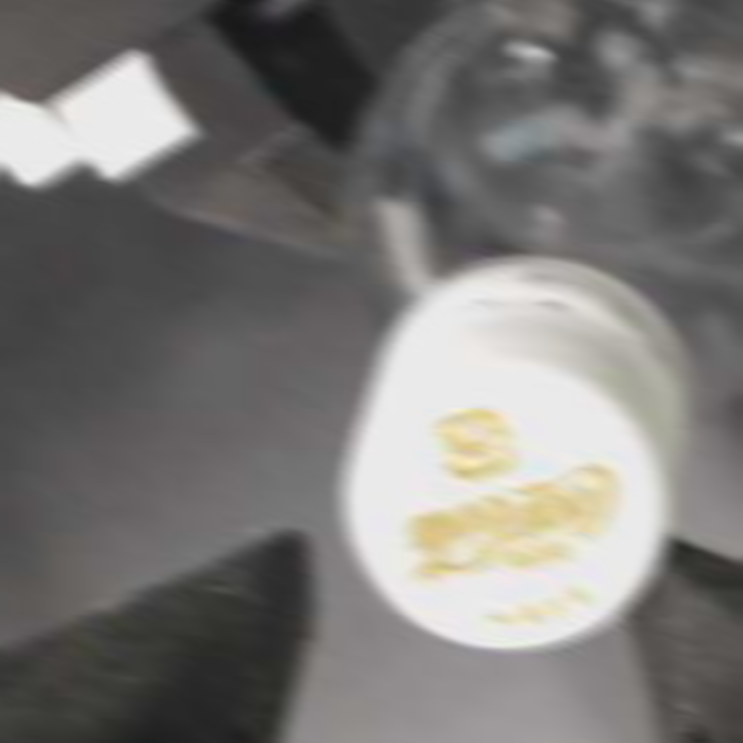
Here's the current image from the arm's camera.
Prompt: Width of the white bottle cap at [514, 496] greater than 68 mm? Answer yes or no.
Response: no

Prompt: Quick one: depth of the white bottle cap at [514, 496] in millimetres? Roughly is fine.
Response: around 154 mm

